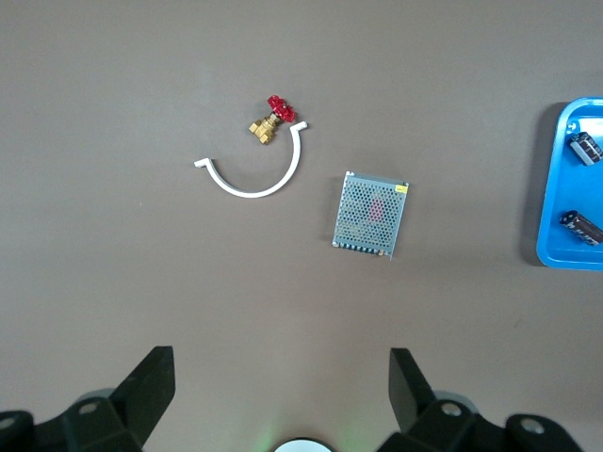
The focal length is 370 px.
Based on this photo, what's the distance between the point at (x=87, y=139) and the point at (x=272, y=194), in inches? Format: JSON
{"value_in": 13.6}
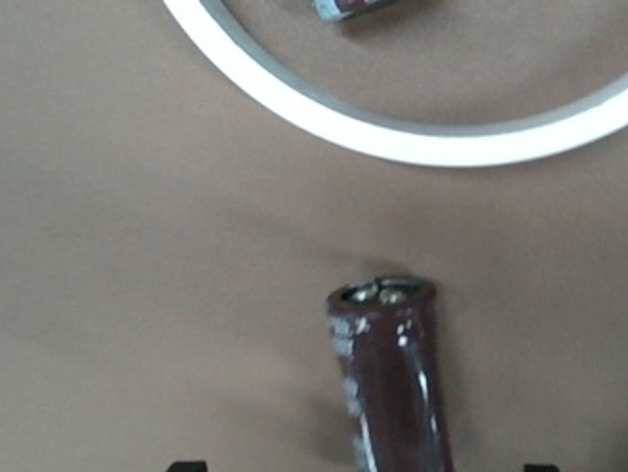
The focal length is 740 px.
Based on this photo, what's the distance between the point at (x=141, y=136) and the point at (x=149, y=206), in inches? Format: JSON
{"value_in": 0.8}
